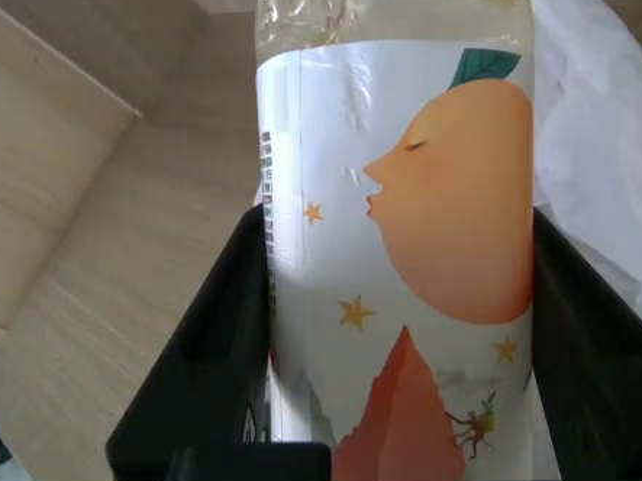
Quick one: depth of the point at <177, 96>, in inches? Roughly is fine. 21 in
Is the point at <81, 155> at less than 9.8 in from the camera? No
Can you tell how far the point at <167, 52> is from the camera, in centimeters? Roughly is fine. 51 cm
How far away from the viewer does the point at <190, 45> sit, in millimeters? 528 mm
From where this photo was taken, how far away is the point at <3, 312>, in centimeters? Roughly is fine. 51 cm
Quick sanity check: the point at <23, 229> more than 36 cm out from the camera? Yes
